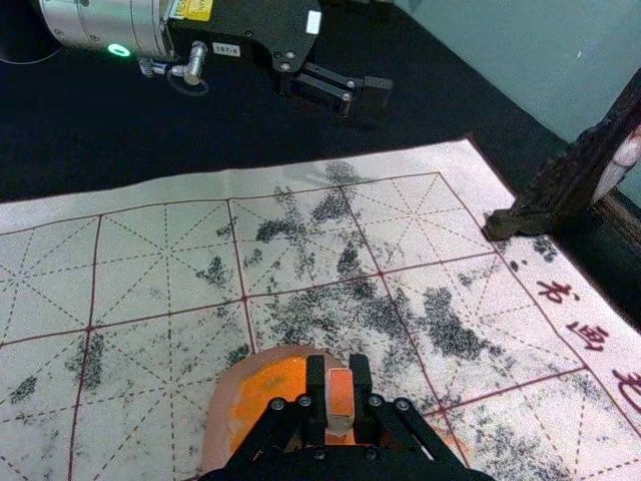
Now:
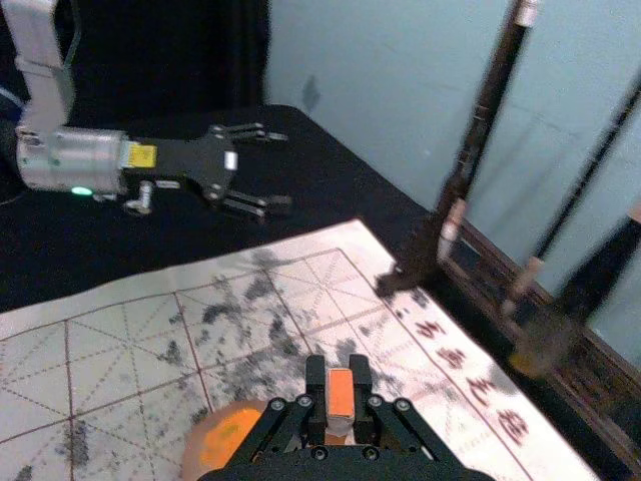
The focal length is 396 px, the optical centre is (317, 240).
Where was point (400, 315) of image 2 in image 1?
[516, 267]
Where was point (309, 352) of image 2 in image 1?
[387, 298]
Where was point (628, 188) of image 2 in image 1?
out of view
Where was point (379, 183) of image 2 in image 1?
[496, 100]
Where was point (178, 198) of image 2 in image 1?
[246, 94]
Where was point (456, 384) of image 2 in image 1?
[594, 373]
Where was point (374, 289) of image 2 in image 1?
[482, 229]
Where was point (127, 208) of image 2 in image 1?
[173, 77]
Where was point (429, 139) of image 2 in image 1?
[588, 34]
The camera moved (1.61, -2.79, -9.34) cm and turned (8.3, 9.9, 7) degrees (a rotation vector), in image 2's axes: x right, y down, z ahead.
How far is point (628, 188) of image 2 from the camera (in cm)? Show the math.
In image 1: out of view, so can't triangulate
Depth by eye ~ 33.7 cm
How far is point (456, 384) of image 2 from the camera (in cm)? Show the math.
In image 1: (594, 373)
Lens distortion: small
Without the rotation = (594, 373) rotated by (-8.3, -9.9, -7) degrees = (530, 393)
Disparity in x = 530 - 456 = 74 px
Pixels from centre = 530 - 317 = 213 px
Depth = (focal length * move right - pixels from centre * move ahead) / disparity = (396 * 1.61 - 213 * (-9.34)) / 74 = (637.56 - (-1989.42)) / 74 = 2626.98 / 74 = 35.5 cm
